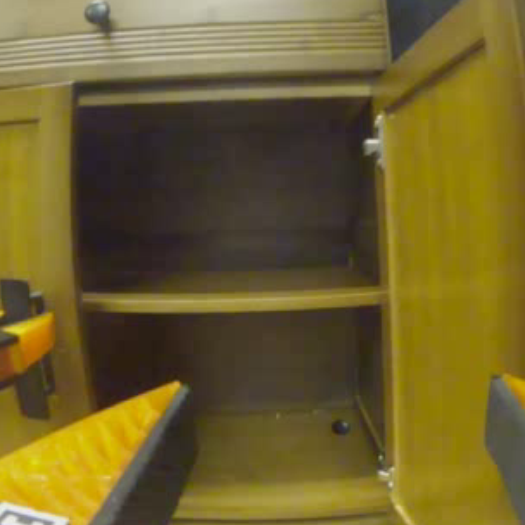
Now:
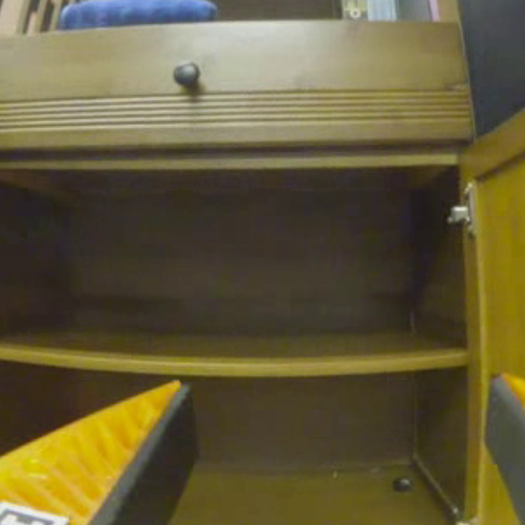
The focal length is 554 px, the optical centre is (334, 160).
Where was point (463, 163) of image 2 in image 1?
[375, 94]
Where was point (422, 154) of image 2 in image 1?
[337, 85]
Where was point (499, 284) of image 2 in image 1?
[405, 219]
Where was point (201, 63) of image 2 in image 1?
[113, 0]
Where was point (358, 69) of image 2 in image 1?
[270, 1]
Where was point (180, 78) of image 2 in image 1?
[91, 16]
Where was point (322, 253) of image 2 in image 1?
[258, 189]
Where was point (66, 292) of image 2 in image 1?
hidden
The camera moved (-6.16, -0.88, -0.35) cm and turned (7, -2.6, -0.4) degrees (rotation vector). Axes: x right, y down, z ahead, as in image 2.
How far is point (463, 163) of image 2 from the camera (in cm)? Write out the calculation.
Match in image 1: (375, 94)
Lens distortion: too large to triangulate
Depth by eye ≈ 52.5 cm
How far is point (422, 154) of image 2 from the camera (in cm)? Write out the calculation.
Match in image 1: (337, 85)
Lens distortion: too large to triangulate
Depth by eye ≈ 52.7 cm
